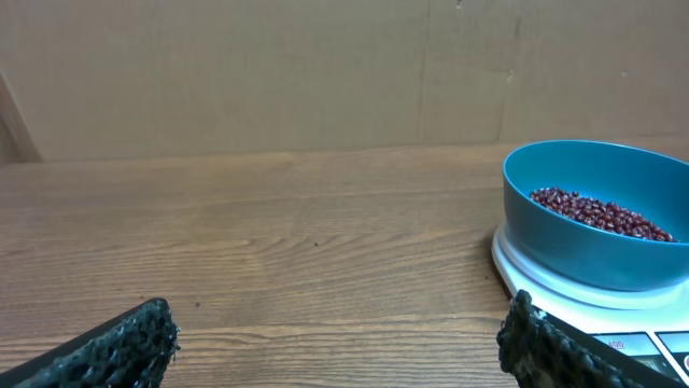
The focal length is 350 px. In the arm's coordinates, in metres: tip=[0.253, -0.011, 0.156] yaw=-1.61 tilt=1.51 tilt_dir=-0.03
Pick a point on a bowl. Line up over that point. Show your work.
Bowl: pixel (598, 210)
Where the gripper would land: below the image
Error right in the image ≈ 0.237 m
Error up in the image ≈ 0.212 m
Image right, in the arm's axes = (cos(yaw), sin(yaw)) = (cos(-1.61), sin(-1.61)) = (-0.039, -0.999)
Image up, in the arm's axes = (-sin(yaw), cos(yaw)) = (0.999, -0.039)
Move = error right × image right + error up × image up = 0.237 × (-0.039, -0.999) + 0.212 × (0.999, -0.039) = (0.203, -0.245) m
New position = tip + move = (0.253, -0.011) + (0.203, -0.245) = (0.456, -0.256) m
Length of the move = √(0.203² + (-0.245)²) = 0.318 m
Lined up already (within 0.02 m)? 0.318 ≥ 0.02, so no
